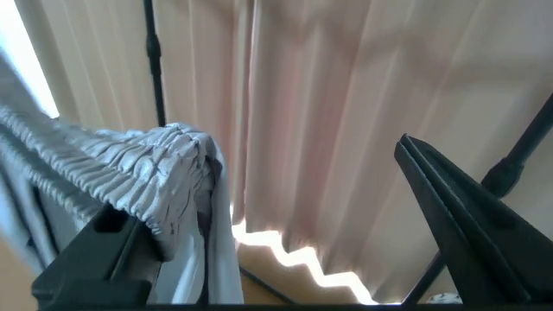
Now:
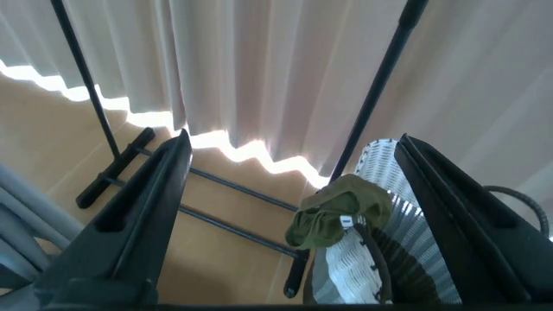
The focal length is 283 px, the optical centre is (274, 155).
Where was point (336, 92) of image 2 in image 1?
[396, 219]
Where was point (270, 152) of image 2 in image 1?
[322, 263]
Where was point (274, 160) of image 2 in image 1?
[324, 272]
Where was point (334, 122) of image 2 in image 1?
[392, 246]
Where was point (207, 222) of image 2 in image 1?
out of view
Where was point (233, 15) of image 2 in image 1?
[303, 143]
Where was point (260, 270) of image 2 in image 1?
out of view
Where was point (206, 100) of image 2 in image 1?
[267, 203]
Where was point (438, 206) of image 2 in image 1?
on the gripper
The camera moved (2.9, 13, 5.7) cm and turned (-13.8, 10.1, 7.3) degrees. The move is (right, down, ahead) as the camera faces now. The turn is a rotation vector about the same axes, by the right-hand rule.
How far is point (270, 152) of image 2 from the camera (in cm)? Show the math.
Same point in image 1: (322, 263)
Lens distortion: small
Without the rotation = (322, 263) rotated by (13.8, -10.1, -7.3) degrees = (278, 186)
Disparity in y = 186 - 152 = 34 px
Pixels from centre = 186 - 155 = 31 px
Depth = (focal length * move down - pixels from centre * move ahead) / disparity = (283 * 13 - 31 * 5.7) / 34 = (3679 - 176.7) / 34 = 3502.3 / 34 = 103.0 cm
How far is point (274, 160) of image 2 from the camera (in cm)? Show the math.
Same point in image 1: (324, 272)
Lens distortion: small
Without the rotation = (324, 272) rotated by (13.8, -10.1, -7.3) degrees = (281, 193)
Disparity in y = 193 - 160 = 33 px
Pixels from centre = 193 - 155 = 38 px
Depth = (focal length * move down - pixels from centre * move ahead) / disparity = (283 * 13 - 38 * 5.7) / 33 = (3679 - 216.6) / 33 = 3462.4 / 33 = 104.9 cm
